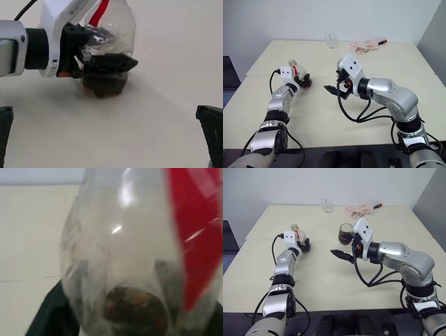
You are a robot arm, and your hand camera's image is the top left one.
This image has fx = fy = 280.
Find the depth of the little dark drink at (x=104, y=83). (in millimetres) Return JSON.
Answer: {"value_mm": 365}
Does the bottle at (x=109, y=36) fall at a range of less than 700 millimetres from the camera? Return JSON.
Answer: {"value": true}
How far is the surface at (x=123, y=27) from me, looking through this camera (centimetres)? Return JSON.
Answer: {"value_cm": 33.9}
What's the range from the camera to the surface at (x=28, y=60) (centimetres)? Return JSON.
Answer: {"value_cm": 30.6}
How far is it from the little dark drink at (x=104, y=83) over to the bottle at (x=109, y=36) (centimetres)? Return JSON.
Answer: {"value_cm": 6.4}
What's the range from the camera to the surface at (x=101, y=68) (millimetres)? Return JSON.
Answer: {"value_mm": 345}
